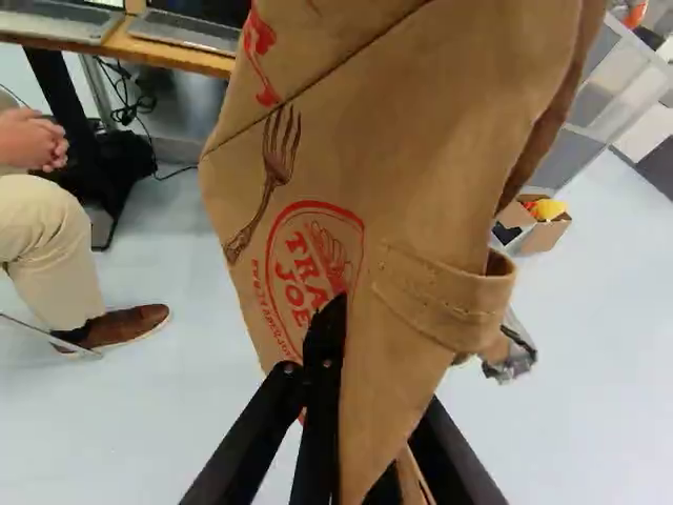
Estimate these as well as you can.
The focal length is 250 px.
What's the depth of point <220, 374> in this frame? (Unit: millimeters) 824 millimeters
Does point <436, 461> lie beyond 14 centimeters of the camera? no
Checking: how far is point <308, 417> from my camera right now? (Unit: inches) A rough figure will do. 4 inches
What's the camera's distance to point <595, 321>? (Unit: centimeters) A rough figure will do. 155 centimeters
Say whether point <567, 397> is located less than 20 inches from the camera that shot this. no
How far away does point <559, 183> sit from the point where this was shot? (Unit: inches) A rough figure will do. 90 inches
